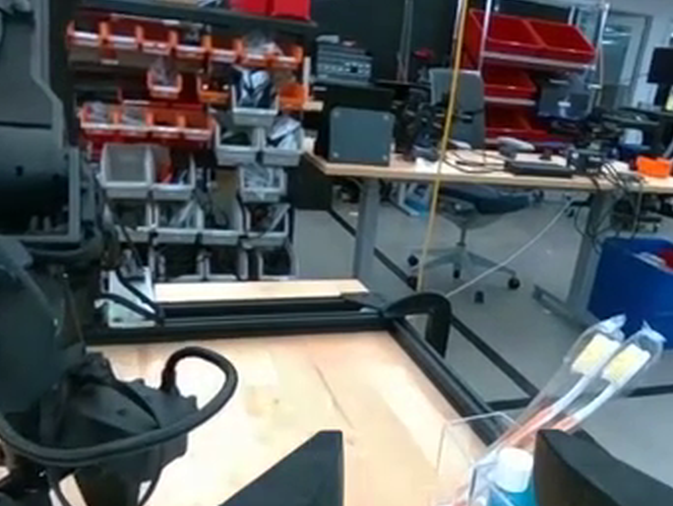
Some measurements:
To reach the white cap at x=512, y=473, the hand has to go right.
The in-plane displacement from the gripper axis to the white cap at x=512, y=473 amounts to 77 millimeters to the right and 167 millimeters down.
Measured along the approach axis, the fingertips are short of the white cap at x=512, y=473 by 262 millimeters.
